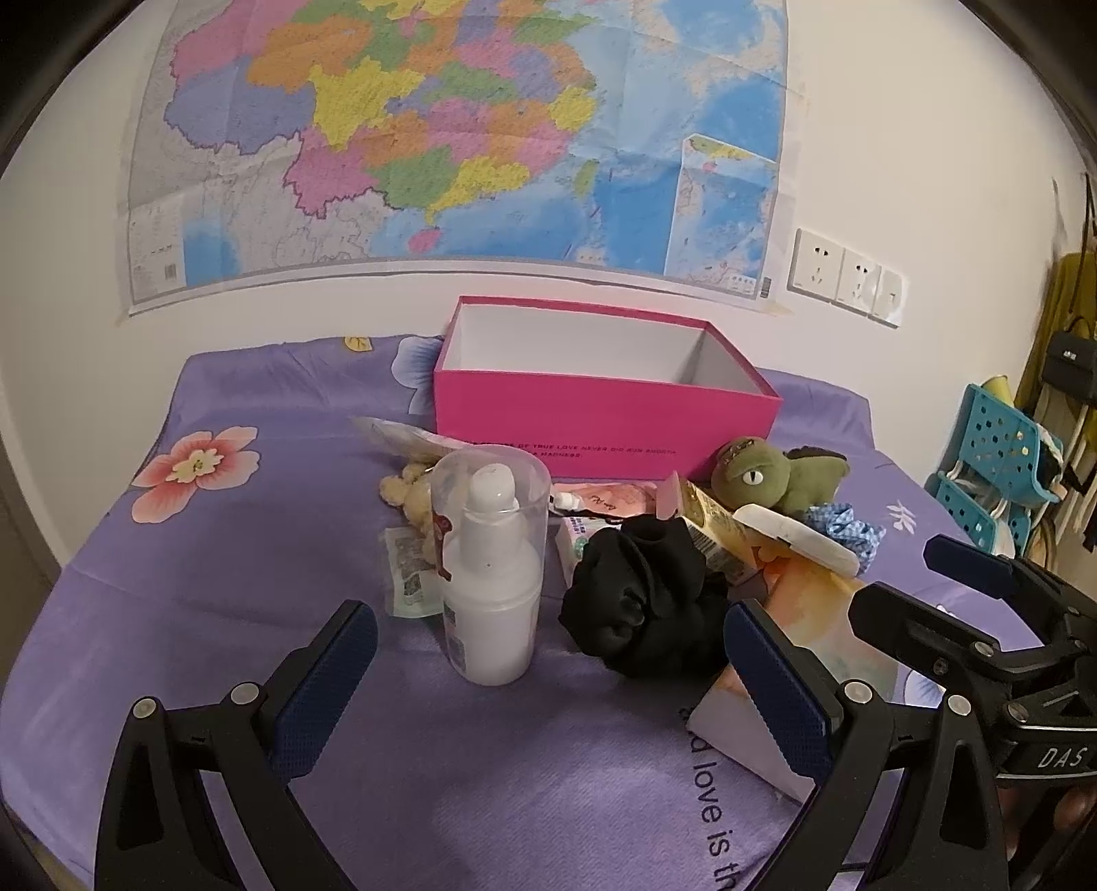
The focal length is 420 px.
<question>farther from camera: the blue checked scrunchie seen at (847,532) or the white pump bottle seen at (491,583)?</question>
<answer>Looks like the blue checked scrunchie.</answer>
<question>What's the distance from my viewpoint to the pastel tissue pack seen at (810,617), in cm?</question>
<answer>Somewhere near 17.7 cm.</answer>
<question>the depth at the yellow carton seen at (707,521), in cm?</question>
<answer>I'd say 25.5 cm.</answer>
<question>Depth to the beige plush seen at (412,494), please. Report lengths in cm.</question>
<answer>27.9 cm, roughly.</answer>
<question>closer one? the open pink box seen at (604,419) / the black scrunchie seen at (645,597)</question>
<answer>The black scrunchie is nearer.</answer>
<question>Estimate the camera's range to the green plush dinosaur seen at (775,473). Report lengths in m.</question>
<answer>The green plush dinosaur seen at (775,473) sits about 0.306 m away.</answer>
